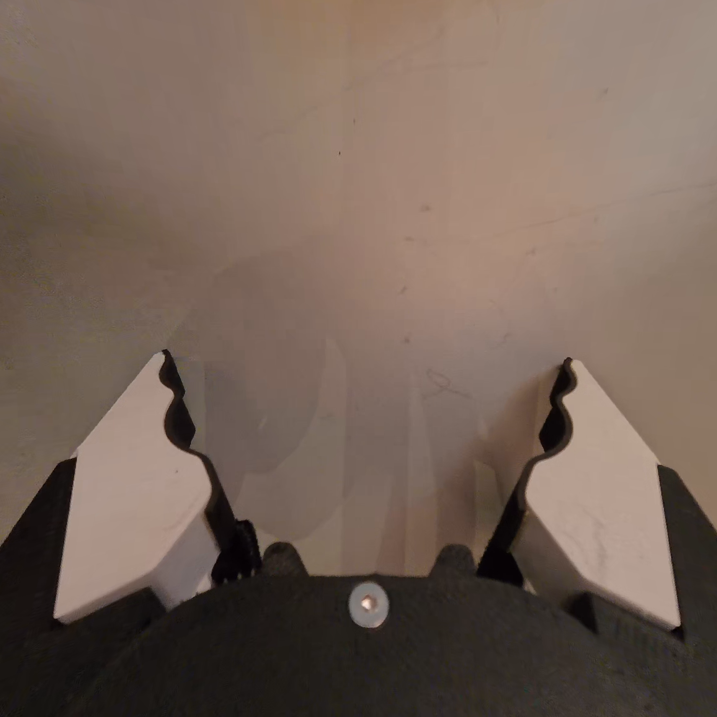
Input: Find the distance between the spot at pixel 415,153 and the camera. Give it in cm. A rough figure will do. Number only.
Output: 16
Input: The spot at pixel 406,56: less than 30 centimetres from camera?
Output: yes
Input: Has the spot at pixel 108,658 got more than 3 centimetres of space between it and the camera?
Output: yes
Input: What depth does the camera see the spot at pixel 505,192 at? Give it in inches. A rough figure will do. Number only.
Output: 6
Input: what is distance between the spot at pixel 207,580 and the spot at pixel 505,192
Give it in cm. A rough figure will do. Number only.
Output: 18
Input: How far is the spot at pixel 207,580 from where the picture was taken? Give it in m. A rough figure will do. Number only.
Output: 0.07
